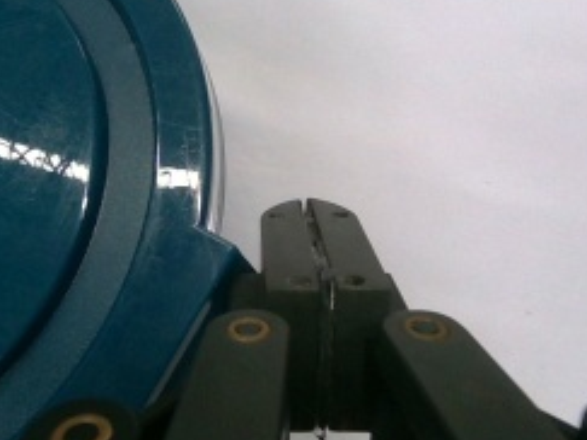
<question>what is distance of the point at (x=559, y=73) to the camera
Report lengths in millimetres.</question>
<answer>184mm</answer>
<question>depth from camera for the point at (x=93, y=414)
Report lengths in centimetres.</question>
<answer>5.7cm</answer>
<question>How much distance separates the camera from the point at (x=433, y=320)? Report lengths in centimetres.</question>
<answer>7.5cm</answer>
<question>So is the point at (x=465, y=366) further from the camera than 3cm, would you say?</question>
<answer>yes</answer>
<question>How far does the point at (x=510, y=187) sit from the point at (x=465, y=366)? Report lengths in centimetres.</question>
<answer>12.1cm</answer>
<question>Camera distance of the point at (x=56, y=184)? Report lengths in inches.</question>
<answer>3.4in</answer>
